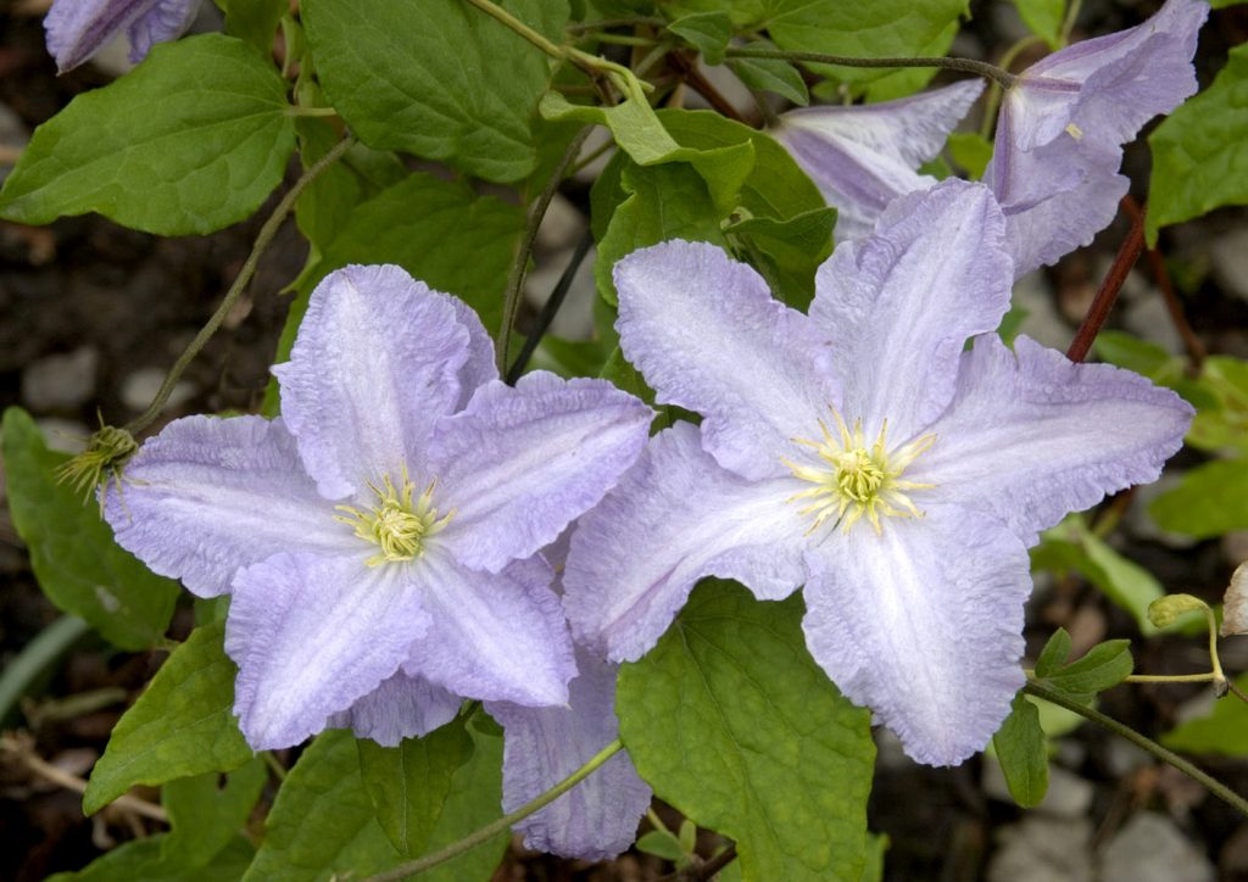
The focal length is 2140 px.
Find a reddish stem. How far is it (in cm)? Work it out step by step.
Pixel: (1108, 290)
Edge pixels: (1074, 361), (1142, 215)
Apparent span = sqrt((1142 - 1074)**2 + (361 - 215)**2) = 161 px
Physical span ~ 3.4 cm
Depth = focal length * physical span / apparent span = 2140 * 3.4 / 161 = 45.2 cm
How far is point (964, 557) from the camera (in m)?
0.389
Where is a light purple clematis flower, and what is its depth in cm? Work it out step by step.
Pixel: (864, 459)
Edge pixels: (579, 524), (1184, 429)
Apparent span = sqrt((1184 - 579)**2 + (524 - 429)**2) = 612 px
Physical span ~ 11.2 cm
Depth = focal length * physical span / apparent span = 2140 * 11.2 / 612 = 39.2 cm
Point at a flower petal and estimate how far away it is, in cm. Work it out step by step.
Pixel: (1046, 434)
Edge pixels: (917, 459), (1191, 419)
Apparent span = sqrt((1191 - 917)**2 + (459 - 419)**2) = 277 px
Physical span ~ 5.1 cm
Depth = focal length * physical span / apparent span = 2140 * 5.1 / 277 = 39.4 cm
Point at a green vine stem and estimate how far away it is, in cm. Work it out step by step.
Pixel: (239, 284)
Edge pixels: (132, 434), (349, 135)
Apparent span = sqrt((349 - 132)**2 + (434 - 135)**2) = 369 px
Physical span ~ 7.5 cm
Depth = focal length * physical span / apparent span = 2140 * 7.5 / 369 = 43.5 cm
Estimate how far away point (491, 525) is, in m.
0.396
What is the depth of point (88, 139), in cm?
43.2
